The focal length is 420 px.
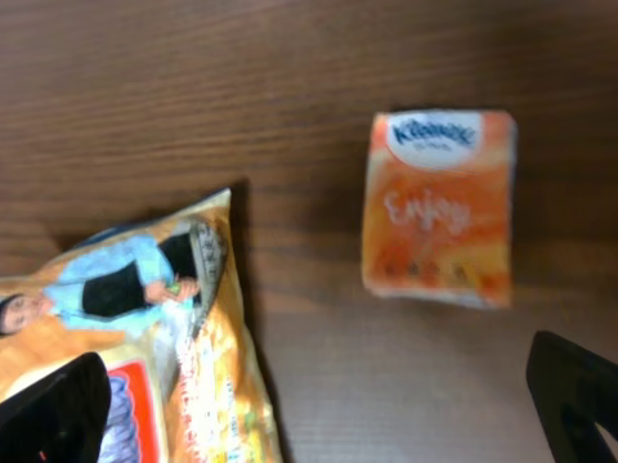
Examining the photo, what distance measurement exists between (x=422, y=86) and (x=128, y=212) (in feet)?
0.526

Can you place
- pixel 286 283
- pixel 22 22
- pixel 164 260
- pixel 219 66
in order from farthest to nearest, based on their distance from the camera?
1. pixel 22 22
2. pixel 219 66
3. pixel 286 283
4. pixel 164 260

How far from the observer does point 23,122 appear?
243 mm

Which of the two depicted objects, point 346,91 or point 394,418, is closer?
point 394,418

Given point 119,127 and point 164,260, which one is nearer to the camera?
point 164,260

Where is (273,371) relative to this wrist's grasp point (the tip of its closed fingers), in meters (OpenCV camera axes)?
(-0.015, 0.028, 0.092)

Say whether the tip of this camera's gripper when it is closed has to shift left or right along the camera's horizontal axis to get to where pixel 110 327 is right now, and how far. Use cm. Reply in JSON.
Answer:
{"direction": "left", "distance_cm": 7.2}

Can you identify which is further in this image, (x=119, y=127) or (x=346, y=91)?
(x=119, y=127)

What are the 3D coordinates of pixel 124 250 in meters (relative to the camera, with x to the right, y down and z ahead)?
(-0.075, 0.008, 0.169)

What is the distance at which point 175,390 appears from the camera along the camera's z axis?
16.6cm

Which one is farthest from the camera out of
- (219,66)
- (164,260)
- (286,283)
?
(219,66)

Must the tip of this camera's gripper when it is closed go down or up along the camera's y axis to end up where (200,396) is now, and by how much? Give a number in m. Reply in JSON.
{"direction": "down", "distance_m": 0.033}

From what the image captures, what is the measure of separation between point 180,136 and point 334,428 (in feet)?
0.523

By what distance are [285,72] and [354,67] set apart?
35 mm

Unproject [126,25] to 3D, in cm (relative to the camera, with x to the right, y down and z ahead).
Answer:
(-10.4, -11.8, 23.6)

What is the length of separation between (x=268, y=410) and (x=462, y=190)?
0.393 ft

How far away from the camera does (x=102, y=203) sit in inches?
8.73

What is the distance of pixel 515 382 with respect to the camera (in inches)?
3.67

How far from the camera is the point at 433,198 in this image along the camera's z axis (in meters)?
0.157

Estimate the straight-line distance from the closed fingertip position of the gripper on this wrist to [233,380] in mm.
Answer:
86

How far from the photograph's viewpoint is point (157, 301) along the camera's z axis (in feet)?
0.523

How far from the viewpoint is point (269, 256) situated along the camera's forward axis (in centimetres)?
19.6

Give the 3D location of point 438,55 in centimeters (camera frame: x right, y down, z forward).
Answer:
(6.1, -8.2, 19.5)

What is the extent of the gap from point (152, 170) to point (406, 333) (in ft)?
0.492

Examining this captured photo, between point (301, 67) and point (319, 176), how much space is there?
0.058 meters

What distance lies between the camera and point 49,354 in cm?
14.5

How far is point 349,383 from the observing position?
17.8 centimetres
